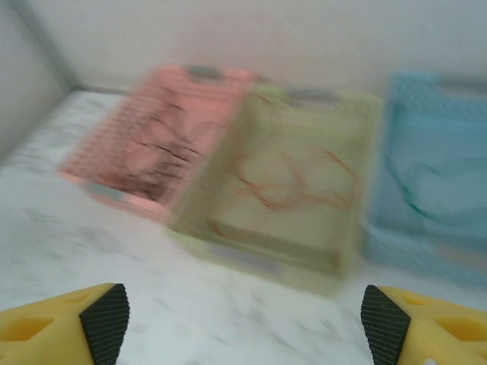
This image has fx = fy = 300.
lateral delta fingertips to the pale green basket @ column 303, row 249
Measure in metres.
To be in line with the pale green basket @ column 303, row 249, the fingertips should slide 0.075 metres to the right.
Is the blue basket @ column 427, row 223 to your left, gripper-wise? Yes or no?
no
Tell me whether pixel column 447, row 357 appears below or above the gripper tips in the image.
Pixel column 447, row 357 appears below the gripper tips in the image.
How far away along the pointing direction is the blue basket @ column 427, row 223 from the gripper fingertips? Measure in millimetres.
The along-axis distance from the fingertips to the blue basket @ column 427, row 223 works out to 254 millimetres.
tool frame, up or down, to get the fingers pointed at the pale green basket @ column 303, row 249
To aim directly at the pale green basket @ column 303, row 249, the end effector must shift, in its own frame, down.
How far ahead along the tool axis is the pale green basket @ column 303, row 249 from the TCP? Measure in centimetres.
Measured along the approach axis, the fingertips are short of the pale green basket @ column 303, row 249 by 24.6 centimetres.
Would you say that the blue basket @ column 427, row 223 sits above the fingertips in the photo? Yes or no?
Yes.
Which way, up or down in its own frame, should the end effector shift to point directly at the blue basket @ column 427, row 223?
In the end effector's frame, the vertical direction toward the blue basket @ column 427, row 223 is down.
